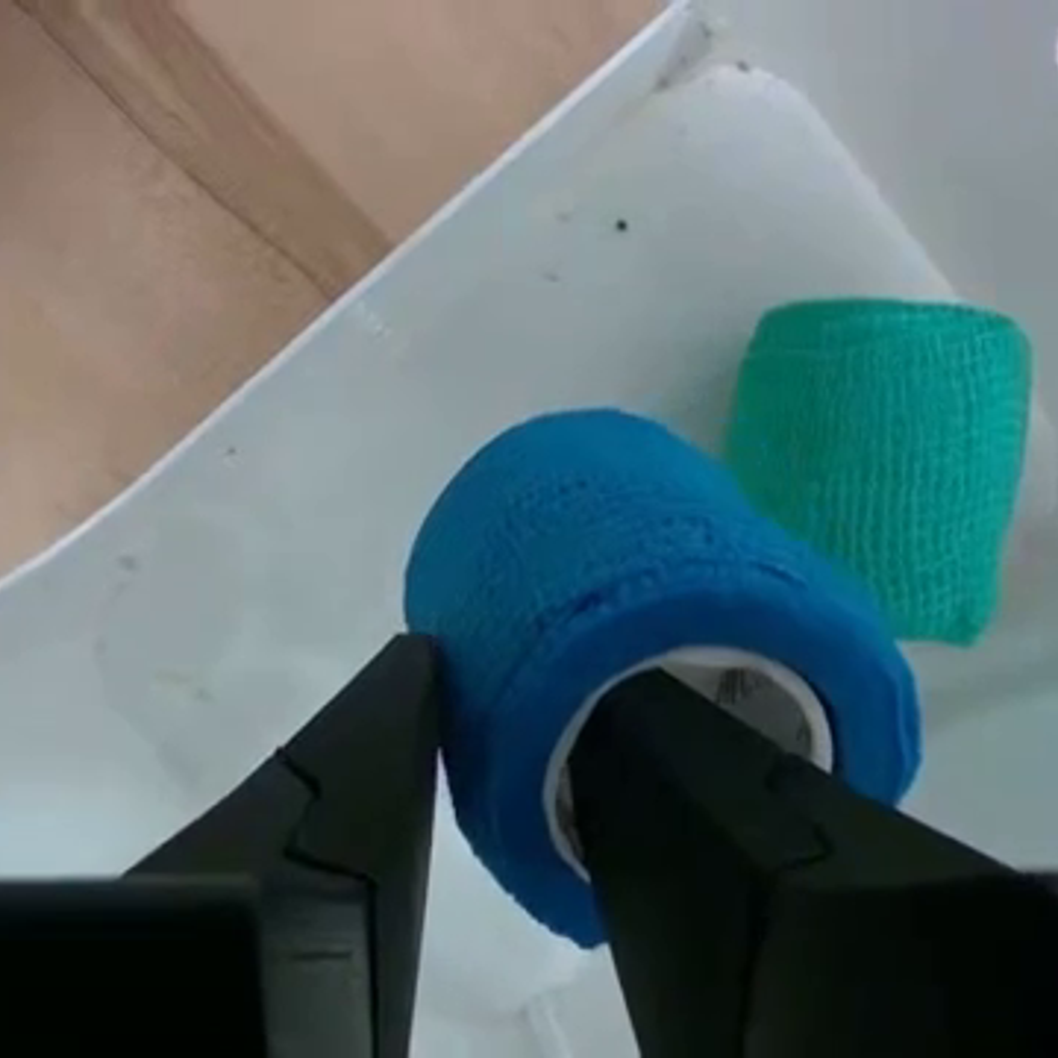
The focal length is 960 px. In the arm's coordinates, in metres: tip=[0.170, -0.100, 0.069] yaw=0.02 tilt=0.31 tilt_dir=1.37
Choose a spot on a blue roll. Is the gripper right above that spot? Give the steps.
Blue roll: at (595, 559)
Where the gripper would land: (520, 687)
Gap right in the picture ≈ 0.003 m
Gap up in the picture ≈ 0.017 m
Picture right, in the arm's axes = (cos(yaw), sin(yaw)) = (cos(0.02), sin(0.02)) = (1.000, 0.020)
Picture up, in the arm's axes = (-sin(yaw), cos(yaw)) = (-0.020, 1.000)
Move = gap right × picture right + gap up × picture up = 0.003 × (1.000, 0.020) + 0.017 × (-0.020, 1.000) = (0.003, 0.017) m
Target = tip + move = (0.170, -0.100) + (0.003, 0.017) = (0.173, -0.083) m
Length of the move = √(0.003² + 0.017²) = 0.017 m
Lined up (within 0.02 m)? 0.017 < 0.02, so yes
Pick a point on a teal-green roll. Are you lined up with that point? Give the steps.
Teal-green roll: at (883, 456)
Where the gripper would land: (520, 687)
Gap right in the picture ≈ 0.063 m
Gap up in the picture ≈ 0.028 m
Picture right, in the arm's axes = (cos(yaw), sin(yaw)) = (cos(0.02), sin(0.02)) = (1.000, 0.020)
Picture up, in the arm's axes = (-sin(yaw), cos(yaw)) = (-0.020, 1.000)
Move = gap right × picture right + gap up × picture up = 0.063 × (1.000, 0.020) + 0.028 × (-0.020, 1.000) = (0.062, 0.029) m
Target = tip + move = (0.170, -0.100) + (0.062, 0.029) = (0.232, -0.071) m
Length of the move = √(0.062² + 0.029²) = 0.068 m
Lined up (within 0.02 m)? 0.068 ≥ 0.02, so no
